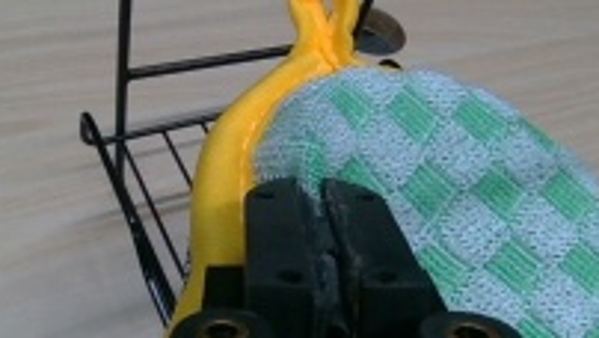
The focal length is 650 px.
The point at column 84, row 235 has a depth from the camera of 26.5 cm.
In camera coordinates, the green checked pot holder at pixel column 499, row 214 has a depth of 14.3 cm.
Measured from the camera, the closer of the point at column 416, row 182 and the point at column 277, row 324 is the point at column 277, row 324.
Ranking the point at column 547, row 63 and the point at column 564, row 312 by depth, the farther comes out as the point at column 547, row 63.
